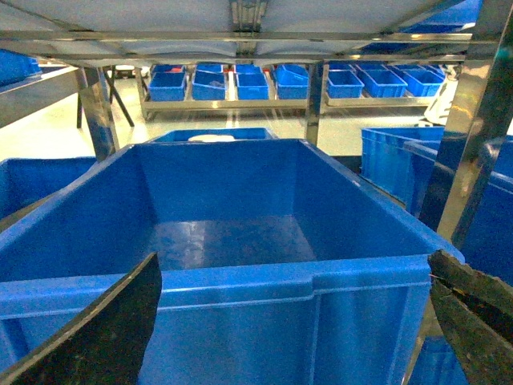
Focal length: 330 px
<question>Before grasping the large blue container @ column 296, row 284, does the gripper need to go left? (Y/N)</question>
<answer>N.</answer>
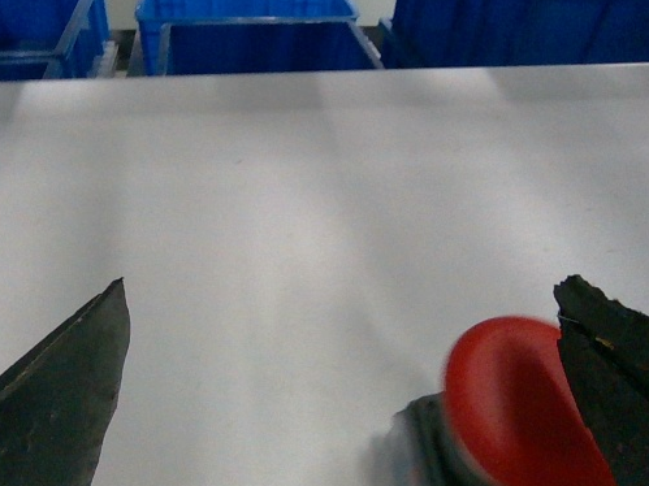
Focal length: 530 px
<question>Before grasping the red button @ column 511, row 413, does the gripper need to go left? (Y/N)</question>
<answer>N.</answer>
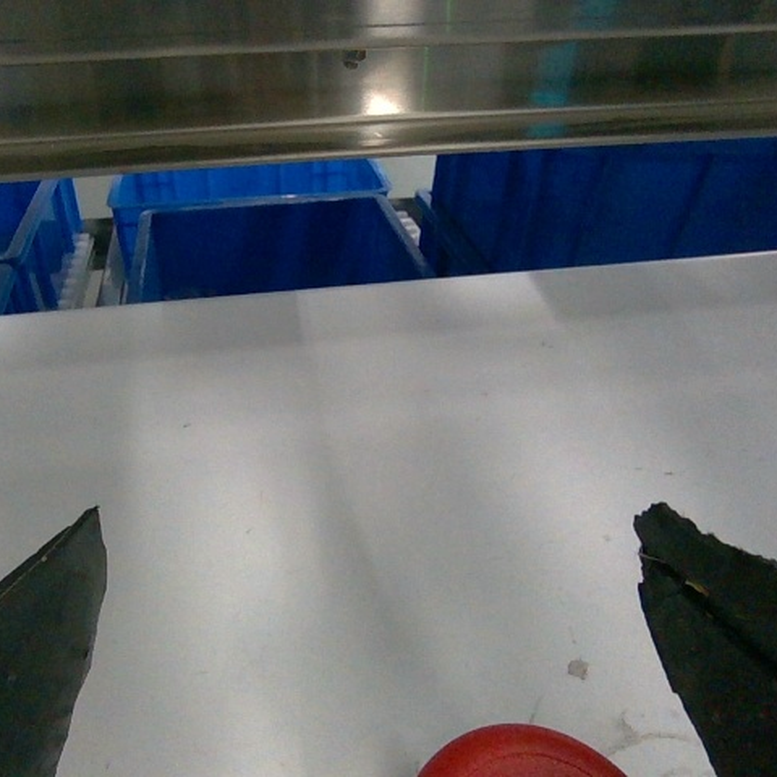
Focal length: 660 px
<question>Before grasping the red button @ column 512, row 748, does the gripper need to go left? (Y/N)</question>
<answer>N.</answer>
